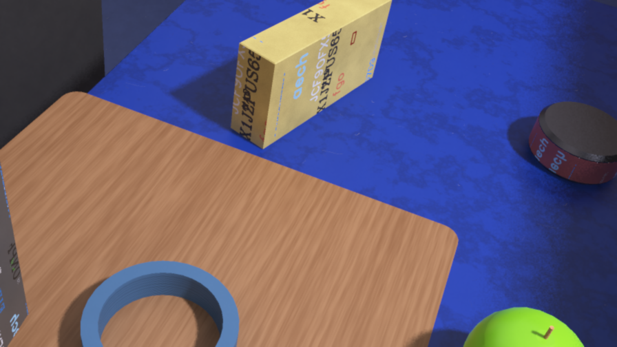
The box located at column 305, row 66 and the can located at column 576, row 142: distance?
A: 248mm B: 127mm C: 65mm D: 484mm
A
At what distance from the camera does the box located at column 305, row 66 appear?
A: 595mm B: 1186mm
A
Which of these two is further from the camera: the spot at pixel column 337, row 244, the can located at column 576, row 142?
A: the spot at pixel column 337, row 244 B: the can located at column 576, row 142
B
depth from camera for the spot at pixel column 334, row 76
A: 1221mm B: 648mm C: 2301mm
B
What depth would a depth sensor at the camera report for the spot at pixel column 197, row 279?
A: 1537mm B: 851mm C: 2777mm D: 471mm
D
